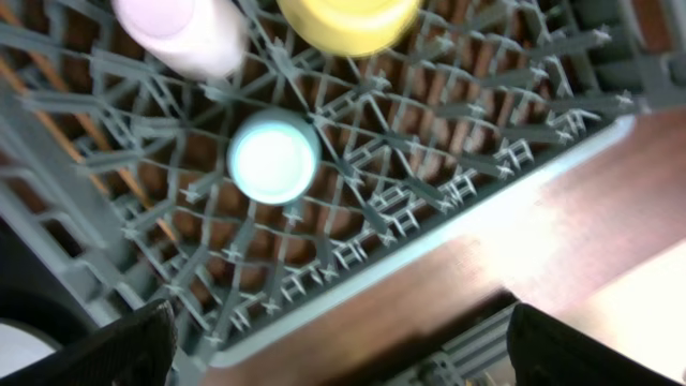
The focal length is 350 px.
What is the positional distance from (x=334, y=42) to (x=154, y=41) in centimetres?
12.2

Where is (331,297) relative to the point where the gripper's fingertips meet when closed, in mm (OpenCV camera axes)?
(-8, 72, 257)

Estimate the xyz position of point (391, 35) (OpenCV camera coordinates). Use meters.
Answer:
(0.039, -0.118, 0.263)

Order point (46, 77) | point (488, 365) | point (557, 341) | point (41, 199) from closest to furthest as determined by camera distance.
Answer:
1. point (557, 341)
2. point (41, 199)
3. point (46, 77)
4. point (488, 365)

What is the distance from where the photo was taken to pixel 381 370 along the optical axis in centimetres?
40.5

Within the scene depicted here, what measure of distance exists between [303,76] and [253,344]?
0.269 m

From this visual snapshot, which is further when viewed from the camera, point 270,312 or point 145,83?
point 270,312

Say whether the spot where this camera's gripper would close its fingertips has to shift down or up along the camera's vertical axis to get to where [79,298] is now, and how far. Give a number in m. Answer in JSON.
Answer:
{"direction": "down", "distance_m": 0.043}

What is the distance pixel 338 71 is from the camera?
321mm

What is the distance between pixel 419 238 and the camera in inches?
13.71

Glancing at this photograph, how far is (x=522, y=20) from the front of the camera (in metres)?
0.332

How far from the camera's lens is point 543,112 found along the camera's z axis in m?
0.349

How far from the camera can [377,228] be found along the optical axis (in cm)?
31.1

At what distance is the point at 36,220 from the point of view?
0.814 feet

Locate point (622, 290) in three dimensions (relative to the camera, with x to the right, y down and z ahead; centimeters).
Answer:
(33.5, 11.7, 40.9)

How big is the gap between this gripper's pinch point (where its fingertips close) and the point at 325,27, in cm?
21.3

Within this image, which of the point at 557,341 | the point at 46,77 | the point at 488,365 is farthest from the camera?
the point at 488,365

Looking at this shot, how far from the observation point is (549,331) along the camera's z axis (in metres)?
0.077

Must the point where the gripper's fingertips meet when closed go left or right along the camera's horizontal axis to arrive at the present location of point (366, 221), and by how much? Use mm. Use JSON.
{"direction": "right", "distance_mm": 27}

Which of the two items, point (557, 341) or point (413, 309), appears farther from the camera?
point (413, 309)

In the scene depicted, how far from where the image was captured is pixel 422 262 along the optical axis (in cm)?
38.0

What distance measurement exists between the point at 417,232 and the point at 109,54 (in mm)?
325

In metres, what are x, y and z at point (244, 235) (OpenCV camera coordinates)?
(-0.089, 0.041, 0.328)

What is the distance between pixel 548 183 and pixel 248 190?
318mm

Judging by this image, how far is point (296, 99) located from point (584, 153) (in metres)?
0.286

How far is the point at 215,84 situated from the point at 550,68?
319 mm

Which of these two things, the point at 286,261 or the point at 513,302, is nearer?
the point at 286,261
